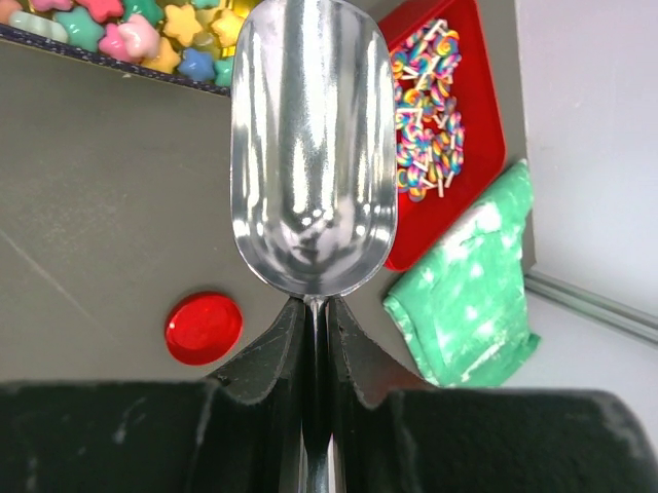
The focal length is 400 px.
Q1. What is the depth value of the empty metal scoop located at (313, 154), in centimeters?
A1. 11.3 cm.

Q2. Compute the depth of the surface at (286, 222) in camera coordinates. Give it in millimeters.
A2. 114 mm.

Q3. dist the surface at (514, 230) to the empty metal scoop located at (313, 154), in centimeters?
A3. 49.2 cm.

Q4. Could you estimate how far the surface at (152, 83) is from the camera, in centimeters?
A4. 26.5 cm.

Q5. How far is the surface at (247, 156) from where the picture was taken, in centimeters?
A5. 11.0 cm.

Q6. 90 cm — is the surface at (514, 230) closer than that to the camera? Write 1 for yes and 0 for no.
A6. 1

